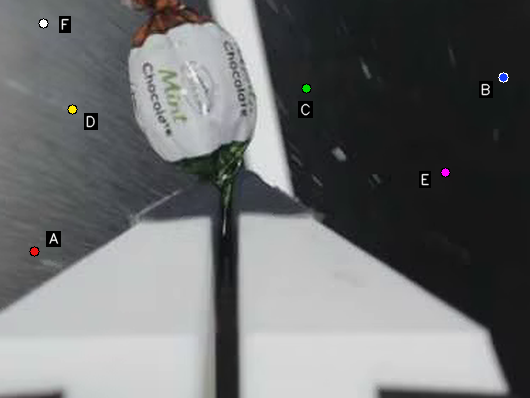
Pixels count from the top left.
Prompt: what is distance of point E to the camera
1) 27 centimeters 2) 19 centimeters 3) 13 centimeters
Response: 1)

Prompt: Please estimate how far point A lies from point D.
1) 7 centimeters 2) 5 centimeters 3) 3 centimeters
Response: 2)

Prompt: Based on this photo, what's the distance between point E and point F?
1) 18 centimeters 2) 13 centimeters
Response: 2)

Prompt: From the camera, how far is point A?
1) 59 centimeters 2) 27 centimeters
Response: 2)

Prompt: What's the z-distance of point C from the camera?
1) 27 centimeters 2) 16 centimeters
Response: 1)

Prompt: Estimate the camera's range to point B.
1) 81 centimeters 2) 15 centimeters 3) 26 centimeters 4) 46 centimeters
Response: 3)

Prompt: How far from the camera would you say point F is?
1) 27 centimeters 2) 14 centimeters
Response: 1)

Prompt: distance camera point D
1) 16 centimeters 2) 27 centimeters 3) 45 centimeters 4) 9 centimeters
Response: 2)

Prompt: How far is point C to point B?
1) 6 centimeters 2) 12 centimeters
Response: 1)

